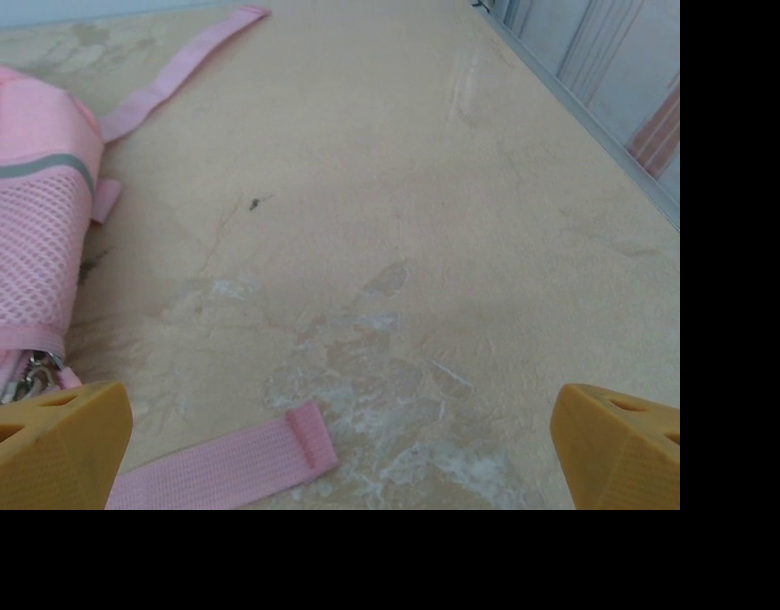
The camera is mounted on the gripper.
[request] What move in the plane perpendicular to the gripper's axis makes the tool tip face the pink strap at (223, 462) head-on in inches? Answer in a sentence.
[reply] The offset is 1.9 inches left and 2.8 inches down.
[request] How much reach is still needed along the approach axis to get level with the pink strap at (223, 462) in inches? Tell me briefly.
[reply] Close to 1.6 inches.
